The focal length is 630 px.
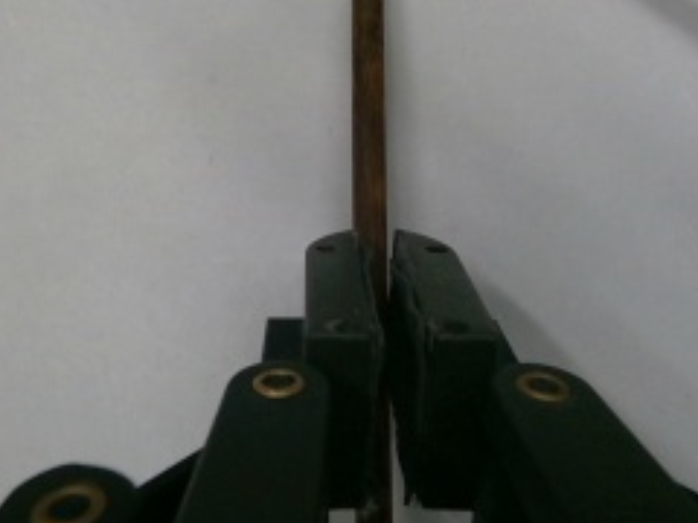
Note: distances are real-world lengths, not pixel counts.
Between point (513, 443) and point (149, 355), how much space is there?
0.244 feet

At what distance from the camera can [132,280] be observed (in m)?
0.121

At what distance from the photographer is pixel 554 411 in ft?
0.221

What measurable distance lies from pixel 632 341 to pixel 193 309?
0.263ft

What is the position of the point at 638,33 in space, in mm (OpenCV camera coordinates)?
(62, -49, 137)

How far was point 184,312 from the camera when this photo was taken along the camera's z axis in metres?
0.119

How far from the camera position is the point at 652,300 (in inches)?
4.68

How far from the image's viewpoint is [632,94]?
13.2 centimetres

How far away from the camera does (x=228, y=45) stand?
13.7cm

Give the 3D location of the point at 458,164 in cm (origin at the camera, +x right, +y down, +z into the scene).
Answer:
(2.2, -2.0, 12.8)

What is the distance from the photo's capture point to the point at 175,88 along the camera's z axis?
13.4 centimetres

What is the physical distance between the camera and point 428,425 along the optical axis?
0.247 feet

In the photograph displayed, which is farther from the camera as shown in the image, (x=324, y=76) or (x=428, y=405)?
(x=324, y=76)

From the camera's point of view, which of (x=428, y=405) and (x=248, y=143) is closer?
(x=428, y=405)

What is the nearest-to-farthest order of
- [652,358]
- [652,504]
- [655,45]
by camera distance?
[652,504], [652,358], [655,45]

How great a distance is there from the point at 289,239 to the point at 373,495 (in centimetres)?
5.5

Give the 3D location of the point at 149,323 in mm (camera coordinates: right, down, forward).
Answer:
(-38, 12, 118)

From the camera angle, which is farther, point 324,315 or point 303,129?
point 303,129

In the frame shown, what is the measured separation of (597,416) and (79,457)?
0.087 meters

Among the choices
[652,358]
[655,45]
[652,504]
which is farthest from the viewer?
[655,45]

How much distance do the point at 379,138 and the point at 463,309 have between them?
0.057 meters

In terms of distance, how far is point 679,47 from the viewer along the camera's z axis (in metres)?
0.136

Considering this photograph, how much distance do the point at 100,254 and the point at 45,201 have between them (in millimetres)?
17
